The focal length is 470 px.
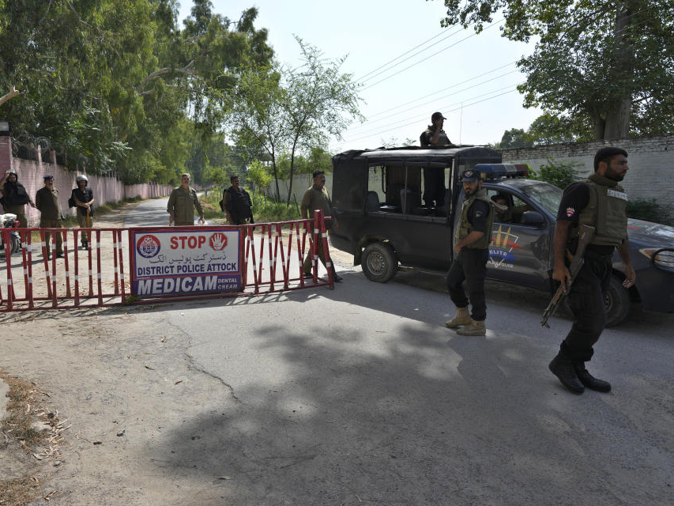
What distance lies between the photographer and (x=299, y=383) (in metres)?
3.89

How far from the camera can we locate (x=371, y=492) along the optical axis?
2531 millimetres

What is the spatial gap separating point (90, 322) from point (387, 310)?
3.65 meters

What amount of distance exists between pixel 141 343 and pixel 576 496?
4095 millimetres

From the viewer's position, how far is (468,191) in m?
5.05

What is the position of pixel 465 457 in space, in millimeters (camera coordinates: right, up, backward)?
(787, -1248, -2856)

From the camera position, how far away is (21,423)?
125 inches

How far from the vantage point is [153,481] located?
2.63 meters

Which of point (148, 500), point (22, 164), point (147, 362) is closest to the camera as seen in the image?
point (148, 500)

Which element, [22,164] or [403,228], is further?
[22,164]

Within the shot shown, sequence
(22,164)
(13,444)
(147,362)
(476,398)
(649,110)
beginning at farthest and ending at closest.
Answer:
1. (649,110)
2. (22,164)
3. (147,362)
4. (476,398)
5. (13,444)

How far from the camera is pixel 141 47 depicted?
2225cm

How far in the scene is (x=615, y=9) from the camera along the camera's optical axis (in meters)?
17.2

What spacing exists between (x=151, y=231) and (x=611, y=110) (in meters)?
17.3

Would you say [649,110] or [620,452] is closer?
[620,452]

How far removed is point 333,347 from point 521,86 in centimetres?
2085

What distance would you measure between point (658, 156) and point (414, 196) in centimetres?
832

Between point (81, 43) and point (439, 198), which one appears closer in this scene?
point (439, 198)

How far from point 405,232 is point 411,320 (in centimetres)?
213

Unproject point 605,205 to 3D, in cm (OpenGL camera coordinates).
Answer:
(206, 36, -357)

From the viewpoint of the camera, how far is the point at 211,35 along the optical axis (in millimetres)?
29979

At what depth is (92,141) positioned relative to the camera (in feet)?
69.6

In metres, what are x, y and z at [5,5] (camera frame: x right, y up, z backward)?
(-9.16, 6.84, -13.10)
